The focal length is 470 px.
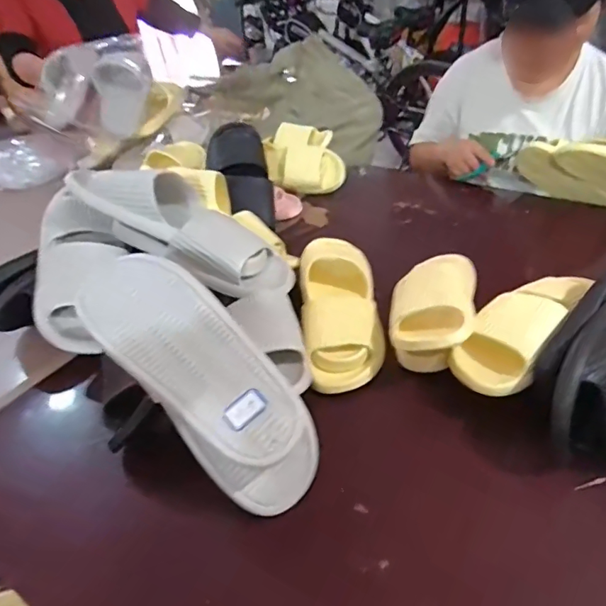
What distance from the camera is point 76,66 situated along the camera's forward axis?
1.072 m

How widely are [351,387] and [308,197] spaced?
1.901ft

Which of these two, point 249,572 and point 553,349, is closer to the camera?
point 553,349

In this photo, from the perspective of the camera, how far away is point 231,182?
857mm

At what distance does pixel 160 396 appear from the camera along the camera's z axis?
477 mm

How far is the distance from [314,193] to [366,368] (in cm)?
55.2

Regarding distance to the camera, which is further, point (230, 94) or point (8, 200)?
point (230, 94)

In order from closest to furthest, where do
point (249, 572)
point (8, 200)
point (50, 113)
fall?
point (249, 572), point (50, 113), point (8, 200)

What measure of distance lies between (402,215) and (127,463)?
660mm

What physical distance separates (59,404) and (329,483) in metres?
0.369

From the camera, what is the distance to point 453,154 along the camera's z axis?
40.04 inches

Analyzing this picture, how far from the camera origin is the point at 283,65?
5.771 feet

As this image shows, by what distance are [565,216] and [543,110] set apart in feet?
0.814

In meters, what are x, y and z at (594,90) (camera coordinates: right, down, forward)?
(0.602, -0.438, 0.947)

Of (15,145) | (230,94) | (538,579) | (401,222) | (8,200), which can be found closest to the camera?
(538,579)

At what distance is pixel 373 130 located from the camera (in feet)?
5.465

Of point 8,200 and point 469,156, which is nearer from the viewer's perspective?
point 469,156

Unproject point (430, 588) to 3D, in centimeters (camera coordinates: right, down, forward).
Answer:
(14.3, 31.9, 51.1)

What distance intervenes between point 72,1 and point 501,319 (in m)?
1.555

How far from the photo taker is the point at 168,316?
1.596ft

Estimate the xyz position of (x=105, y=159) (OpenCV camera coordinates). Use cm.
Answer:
(-45.4, -33.1, 114.9)

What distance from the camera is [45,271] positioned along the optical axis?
0.677 metres

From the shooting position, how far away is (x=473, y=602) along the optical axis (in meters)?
0.487
